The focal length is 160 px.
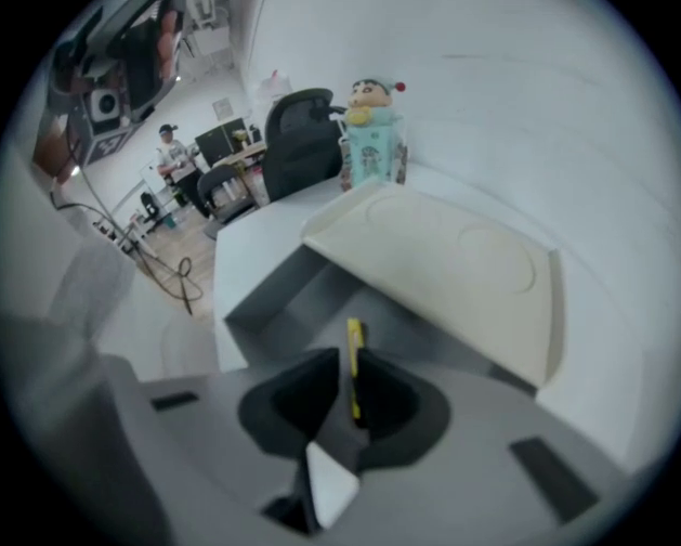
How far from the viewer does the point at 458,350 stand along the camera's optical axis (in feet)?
0.426

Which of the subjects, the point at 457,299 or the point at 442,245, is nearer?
the point at 457,299

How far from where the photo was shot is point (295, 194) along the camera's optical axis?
39.8 cm

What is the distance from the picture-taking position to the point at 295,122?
13.28 inches

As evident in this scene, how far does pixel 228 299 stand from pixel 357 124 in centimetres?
32.5

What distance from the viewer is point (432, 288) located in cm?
10.9

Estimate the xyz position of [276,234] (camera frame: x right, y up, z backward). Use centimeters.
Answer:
(-12.4, 7.4, -29.9)

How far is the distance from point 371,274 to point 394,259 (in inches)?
0.95

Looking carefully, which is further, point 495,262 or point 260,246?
point 260,246

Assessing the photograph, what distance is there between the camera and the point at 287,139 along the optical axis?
0.883 feet

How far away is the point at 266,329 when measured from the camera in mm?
175

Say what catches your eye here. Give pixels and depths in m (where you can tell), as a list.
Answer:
- flat cream lid (452, 257): 0.120 m
- white tabletop (257, 231): 0.319 m
- thin yellow stick (353, 371)

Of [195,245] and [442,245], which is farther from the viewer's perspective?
[195,245]

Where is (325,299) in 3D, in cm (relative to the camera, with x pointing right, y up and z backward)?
(-1.8, -3.1, -18.7)

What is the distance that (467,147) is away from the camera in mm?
276

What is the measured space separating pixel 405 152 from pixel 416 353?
10.96 inches

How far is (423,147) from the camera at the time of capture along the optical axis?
38.7 cm

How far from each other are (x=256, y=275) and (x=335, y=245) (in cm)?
16.3
